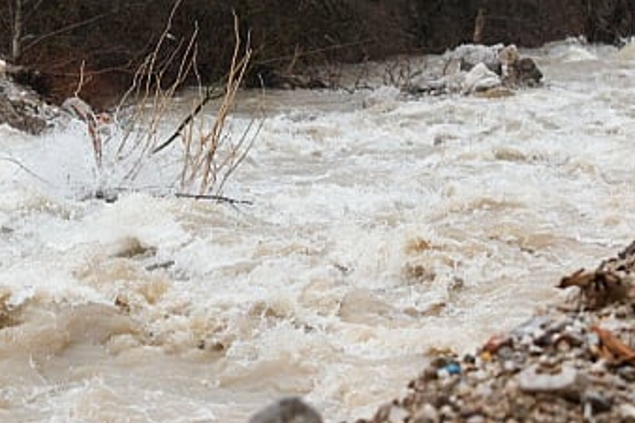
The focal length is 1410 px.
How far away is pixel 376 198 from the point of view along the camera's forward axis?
34.9 feet

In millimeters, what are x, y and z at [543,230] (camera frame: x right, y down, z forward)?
(1455, 127, 9291)

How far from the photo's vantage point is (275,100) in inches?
734

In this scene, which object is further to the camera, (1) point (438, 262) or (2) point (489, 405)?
(1) point (438, 262)

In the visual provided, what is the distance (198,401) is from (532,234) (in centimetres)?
364

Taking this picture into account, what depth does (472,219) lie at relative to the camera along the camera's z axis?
973cm

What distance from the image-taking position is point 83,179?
10991 millimetres

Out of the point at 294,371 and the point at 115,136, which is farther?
the point at 115,136

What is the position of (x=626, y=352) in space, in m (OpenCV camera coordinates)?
(0.86, 0.40, 4.01)

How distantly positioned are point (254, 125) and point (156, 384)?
938 cm

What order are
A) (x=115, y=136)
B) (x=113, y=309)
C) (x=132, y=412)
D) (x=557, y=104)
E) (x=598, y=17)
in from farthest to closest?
(x=598, y=17) → (x=557, y=104) → (x=115, y=136) → (x=113, y=309) → (x=132, y=412)

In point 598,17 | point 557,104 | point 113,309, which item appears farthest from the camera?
point 598,17

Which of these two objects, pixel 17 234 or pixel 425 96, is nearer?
pixel 17 234

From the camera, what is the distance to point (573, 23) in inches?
1042

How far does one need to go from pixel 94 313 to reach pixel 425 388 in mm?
3749

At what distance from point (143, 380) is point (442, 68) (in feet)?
44.8

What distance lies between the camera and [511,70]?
742 inches

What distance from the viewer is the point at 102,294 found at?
25.2 ft

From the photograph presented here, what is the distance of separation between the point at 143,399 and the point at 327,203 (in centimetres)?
458

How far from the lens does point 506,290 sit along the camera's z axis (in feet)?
25.7

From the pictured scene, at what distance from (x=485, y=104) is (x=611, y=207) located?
6.27m

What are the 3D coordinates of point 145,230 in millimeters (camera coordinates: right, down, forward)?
(-1120, 121, 9152)

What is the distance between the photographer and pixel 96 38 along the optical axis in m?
19.6
